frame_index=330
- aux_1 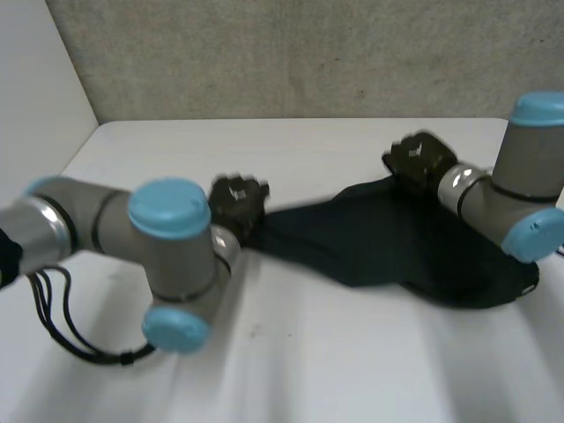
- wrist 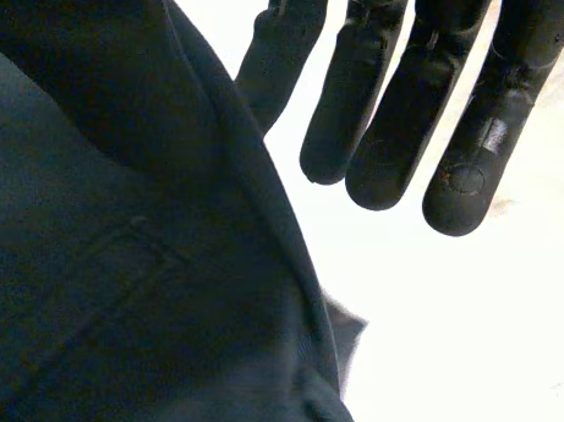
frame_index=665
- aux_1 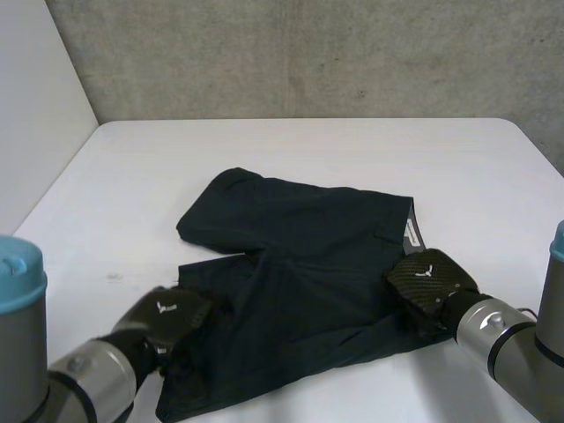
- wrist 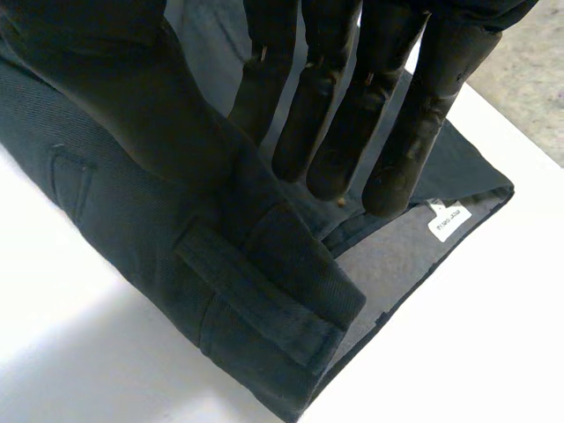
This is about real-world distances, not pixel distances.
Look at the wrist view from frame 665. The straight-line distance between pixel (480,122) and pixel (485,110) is 7.1 centimeters.
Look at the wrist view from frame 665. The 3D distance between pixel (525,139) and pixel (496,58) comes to 15.2 centimeters.
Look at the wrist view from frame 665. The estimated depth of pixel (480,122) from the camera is 54.9 centimeters.
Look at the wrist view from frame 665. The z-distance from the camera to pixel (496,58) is 61.0 centimeters.
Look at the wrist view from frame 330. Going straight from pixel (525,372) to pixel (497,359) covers 5.3 centimeters.
